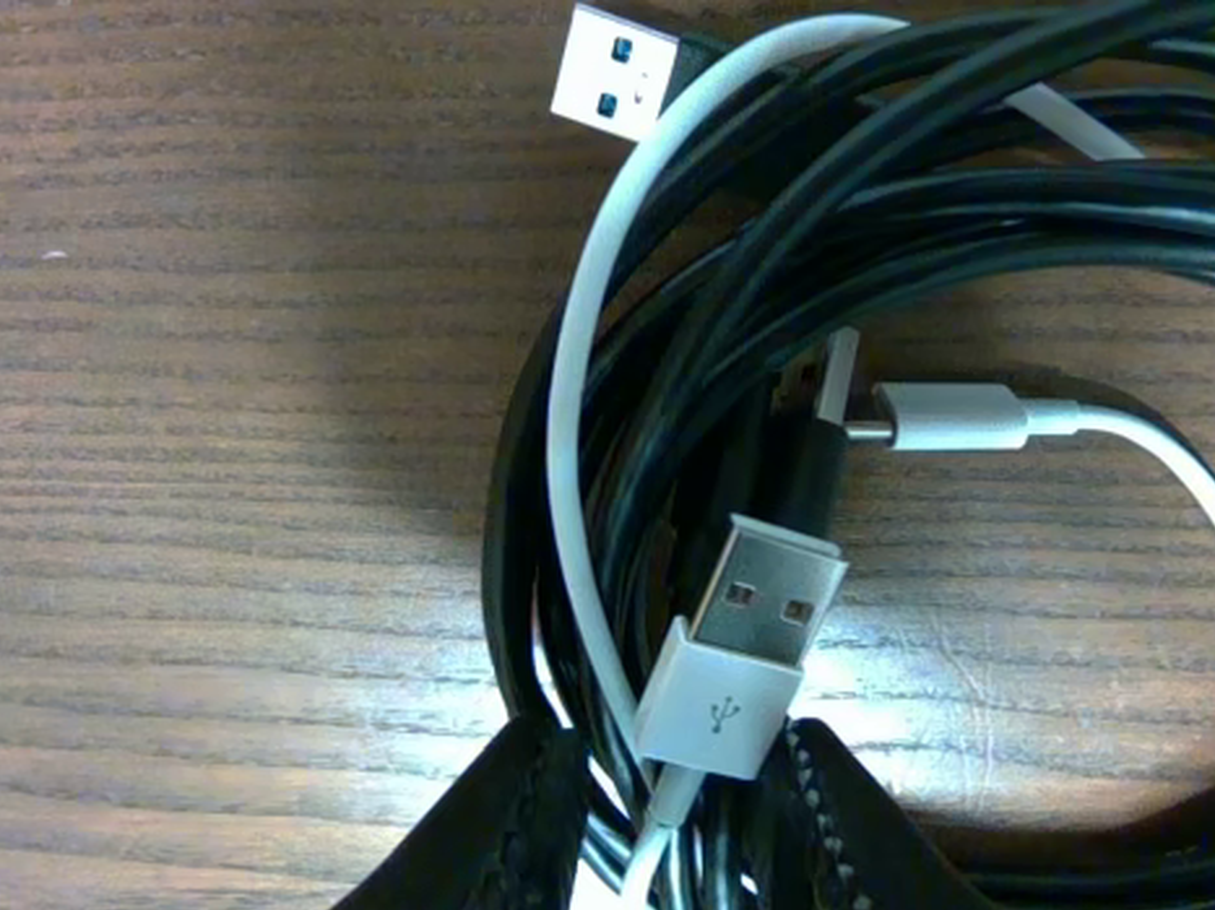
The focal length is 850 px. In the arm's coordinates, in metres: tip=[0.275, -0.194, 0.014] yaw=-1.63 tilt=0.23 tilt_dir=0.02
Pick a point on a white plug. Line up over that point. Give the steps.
White plug: pixel (734, 638)
Spot straight below the gripper: (659, 767)
Gap right in the picture ≈ 0.008 m
Gap up in the picture ≈ 0.019 m
Picture right, in the arm's axes = (cos(yaw), sin(yaw)) = (cos(-1.63), sin(-1.63)) = (-0.059, -0.998)
Picture up, in the arm's axes = (-sin(yaw), cos(yaw)) = (0.998, -0.059)
Move = gap right · picture right + gap up · picture up = 0.008 · (-0.059, -0.998) + 0.019 · (0.998, -0.059) = (0.018, -0.009) m
Goal = tip + move = (0.275, -0.194) + (0.018, -0.009) = (0.293, -0.203) m
Distance to move = √(0.018² + (-0.009)²) = 0.02012 m
Lined up before the move (within 0.02 m)? 0.02012 ≥ 0.02, so no
